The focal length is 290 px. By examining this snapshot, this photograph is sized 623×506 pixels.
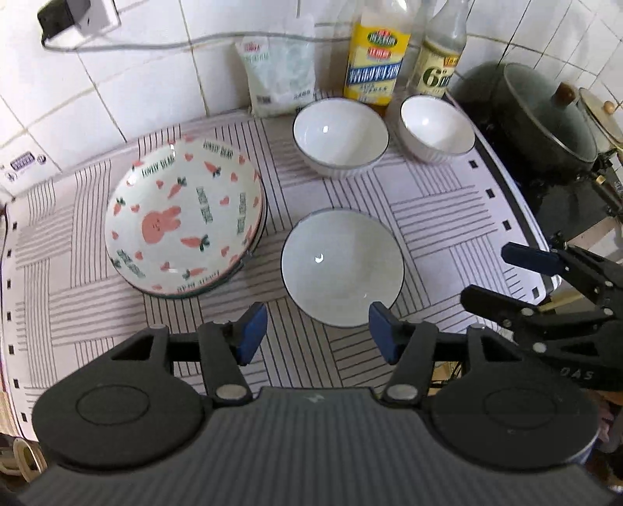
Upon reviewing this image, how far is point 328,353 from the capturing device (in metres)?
0.299

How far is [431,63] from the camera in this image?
347mm

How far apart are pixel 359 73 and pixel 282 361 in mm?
380

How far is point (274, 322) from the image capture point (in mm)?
307

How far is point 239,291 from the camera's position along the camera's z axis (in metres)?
0.318

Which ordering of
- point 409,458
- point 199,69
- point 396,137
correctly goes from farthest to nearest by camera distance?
1. point 396,137
2. point 199,69
3. point 409,458

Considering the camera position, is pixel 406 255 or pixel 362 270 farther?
pixel 406 255

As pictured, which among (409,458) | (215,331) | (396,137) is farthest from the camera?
(396,137)

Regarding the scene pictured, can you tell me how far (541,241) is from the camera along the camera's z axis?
0.368 metres

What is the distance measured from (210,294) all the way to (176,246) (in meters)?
0.066

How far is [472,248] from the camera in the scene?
356 mm

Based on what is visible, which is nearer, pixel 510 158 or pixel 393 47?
pixel 393 47

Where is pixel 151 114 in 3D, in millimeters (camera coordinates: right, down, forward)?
(-253, -203, 369)

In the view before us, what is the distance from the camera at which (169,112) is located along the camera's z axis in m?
0.383

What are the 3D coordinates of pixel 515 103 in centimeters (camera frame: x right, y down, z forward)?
(34.6, -24.2, 36.7)

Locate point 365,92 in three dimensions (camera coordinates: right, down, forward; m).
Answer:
(0.075, -0.223, 0.383)

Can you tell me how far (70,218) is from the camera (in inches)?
13.15

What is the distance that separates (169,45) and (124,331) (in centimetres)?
37.0

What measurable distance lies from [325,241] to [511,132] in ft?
1.332

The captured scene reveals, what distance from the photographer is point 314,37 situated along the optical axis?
0.317 metres

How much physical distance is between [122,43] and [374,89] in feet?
1.185

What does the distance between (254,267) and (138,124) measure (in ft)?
1.007

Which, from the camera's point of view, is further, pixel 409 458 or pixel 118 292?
pixel 118 292
